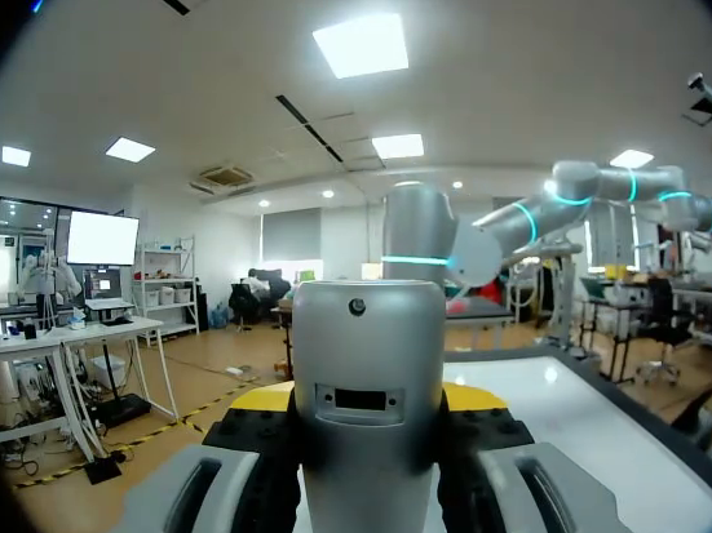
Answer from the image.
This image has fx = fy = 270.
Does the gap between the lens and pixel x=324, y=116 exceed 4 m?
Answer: no
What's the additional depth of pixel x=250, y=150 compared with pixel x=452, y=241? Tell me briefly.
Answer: Roughly 2.71 m.
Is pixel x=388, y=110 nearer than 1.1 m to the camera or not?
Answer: no
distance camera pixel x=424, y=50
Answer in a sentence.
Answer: Its depth is about 1.54 m.
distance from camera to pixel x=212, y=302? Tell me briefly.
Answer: 5.04 m or so.
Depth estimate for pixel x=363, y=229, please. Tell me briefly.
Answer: Somewhere near 5.49 m.
